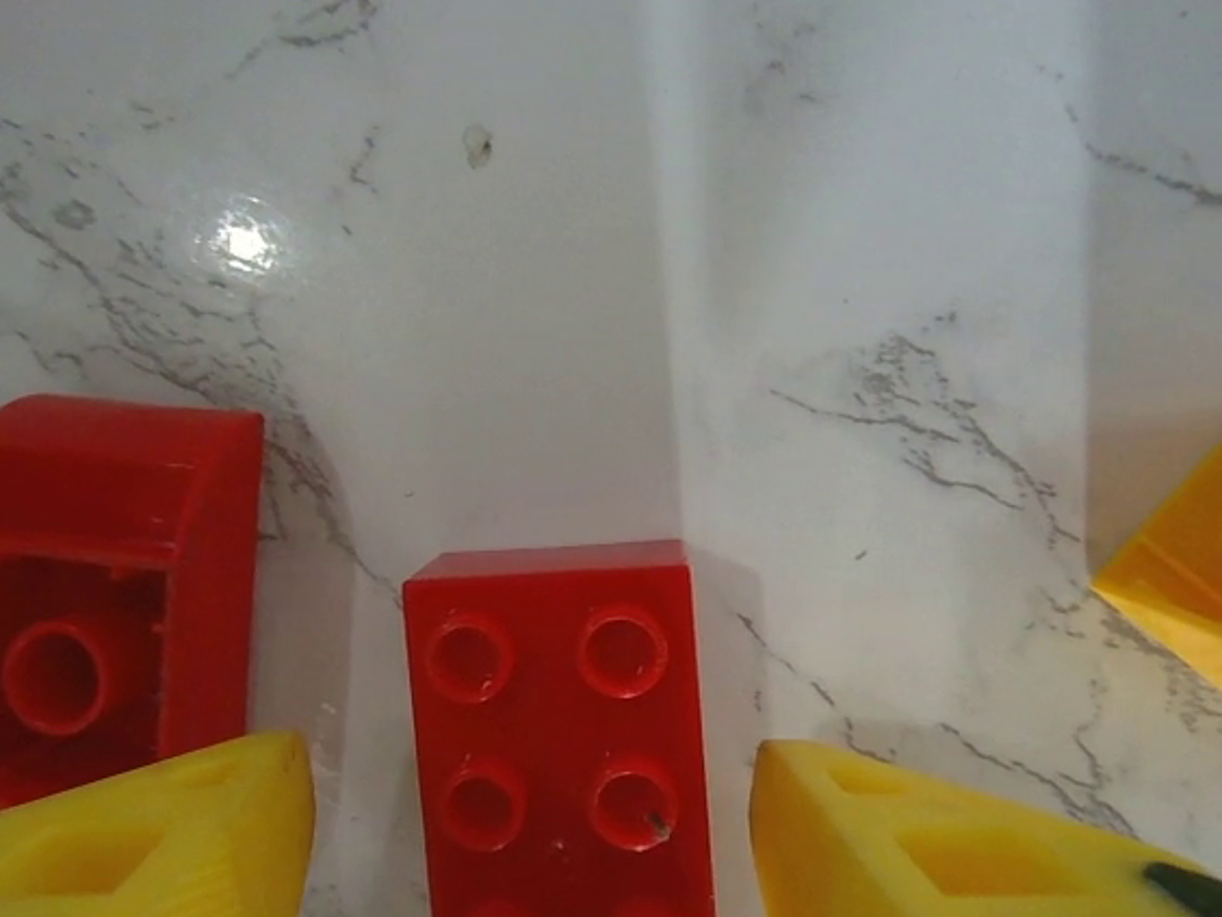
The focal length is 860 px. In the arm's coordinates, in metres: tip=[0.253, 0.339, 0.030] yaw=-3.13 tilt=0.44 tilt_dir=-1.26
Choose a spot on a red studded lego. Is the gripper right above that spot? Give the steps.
Red studded lego: pixel (562, 759)
Where the gripper would land: (533, 780)
Offset right in the picture ≈ 0.004 m
Offset up in the picture ≈ 0.003 m
Picture right, in the arm's axes = (cos(yaw), sin(yaw)) = (cos(-3.13), sin(-3.13)) = (-1.000, -0.012)
Picture up, in the arm's axes = (-sin(yaw), cos(yaw)) = (0.012, -1.000)
Move = offset right × picture right + offset up × picture up = 0.004 × (-1.000, -0.012) + 0.003 × (0.012, -1.000) = (-0.004, -0.003) m
New position = tip + move = (0.253, 0.339) + (-0.004, -0.003) = (0.249, 0.336) m
Length of the move = √((-0.004)² + (-0.003)²) = 0.005 m
Lined up (within 0.02 m)? 0.005 < 0.02, so yes
